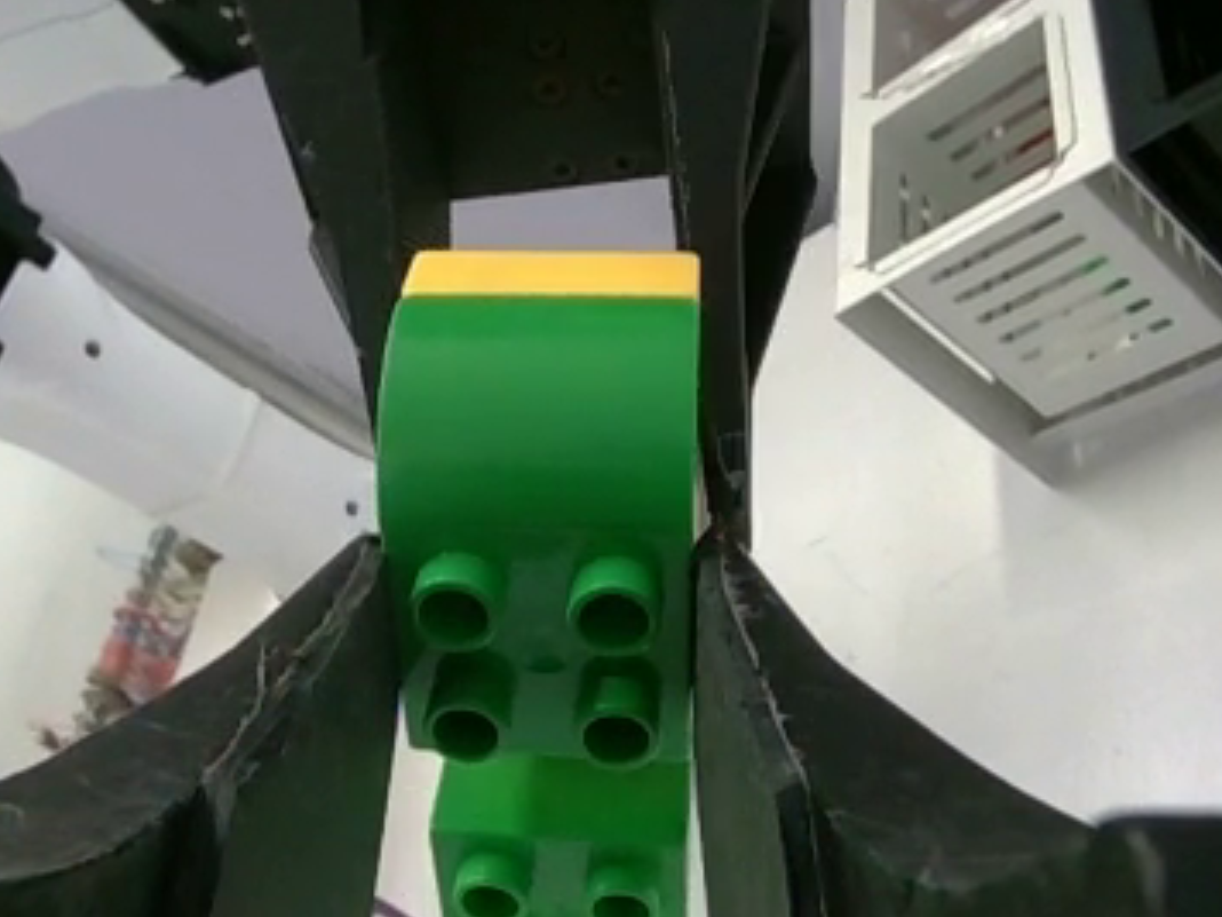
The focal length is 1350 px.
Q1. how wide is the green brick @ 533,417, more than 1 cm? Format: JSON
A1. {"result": true}

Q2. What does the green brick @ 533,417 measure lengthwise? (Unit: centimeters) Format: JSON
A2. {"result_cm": 5}

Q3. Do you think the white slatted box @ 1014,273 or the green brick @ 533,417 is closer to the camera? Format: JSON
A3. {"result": "green brick"}

